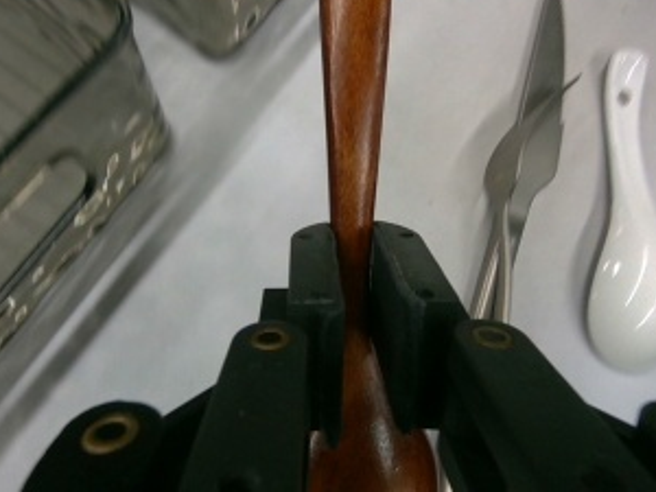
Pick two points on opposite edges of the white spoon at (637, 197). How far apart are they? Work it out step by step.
Physical span ≈ 13.7 cm
Edges: (637, 51), (637, 370)
Apparent span = 370 − 51 = 319 px
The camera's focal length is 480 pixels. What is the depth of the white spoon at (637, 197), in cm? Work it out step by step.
Distance from the camera = focal length × physical span / apparent span = 480 × 13.7 / 319 = 20.6 cm
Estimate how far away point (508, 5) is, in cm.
21.3
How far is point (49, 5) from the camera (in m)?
0.178
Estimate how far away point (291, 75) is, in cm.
19.5
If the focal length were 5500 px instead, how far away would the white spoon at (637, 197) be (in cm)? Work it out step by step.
Distance from the camera = focal length × physical span / apparent span = 5500 × 13.7 / 319 = 236.2 cm
